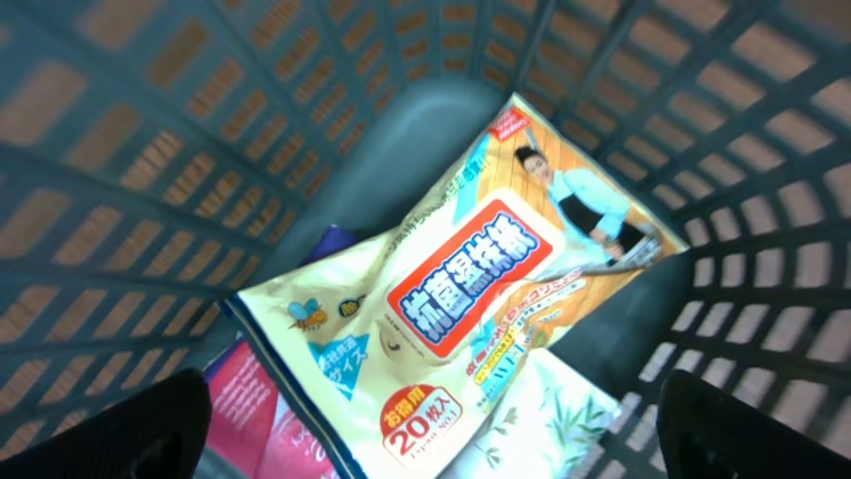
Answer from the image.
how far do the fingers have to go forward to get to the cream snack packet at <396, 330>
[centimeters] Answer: 10.3 cm
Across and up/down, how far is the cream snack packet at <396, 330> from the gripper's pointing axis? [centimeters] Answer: left: 1.4 cm / down: 6.3 cm
